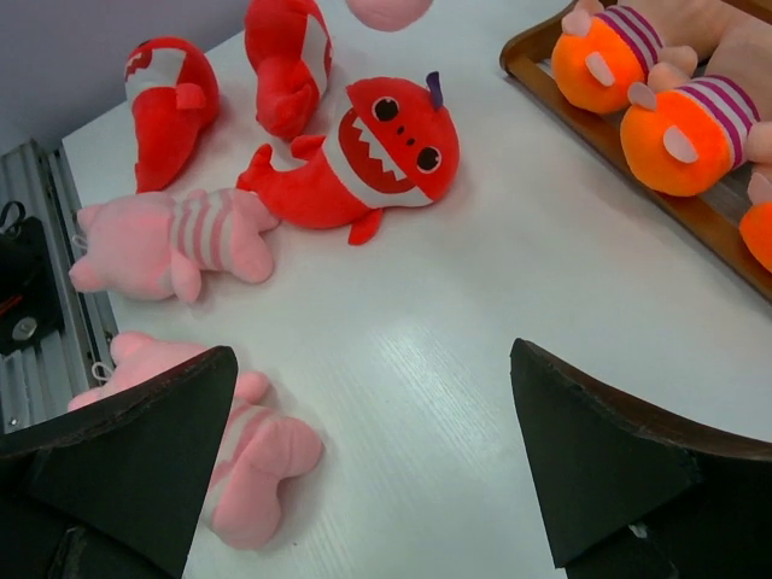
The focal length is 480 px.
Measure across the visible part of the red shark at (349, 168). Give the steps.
True span ≈ 19.3 cm
Edges: (272, 212), (447, 113)
Span in the image = sqrt((447 - 272)^2 + (212 - 113)^2) = 201 px
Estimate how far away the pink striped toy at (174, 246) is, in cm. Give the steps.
True span ≈ 16.7 cm
Edges: (86, 246), (267, 246)
Span in the image = 267 - 86 = 181 px
Depth = focal length * true span / span in the image = 480 * 16.7 / 181 = 44.3 cm
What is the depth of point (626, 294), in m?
0.378
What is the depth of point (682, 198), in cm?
38.1
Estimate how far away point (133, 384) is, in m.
0.352
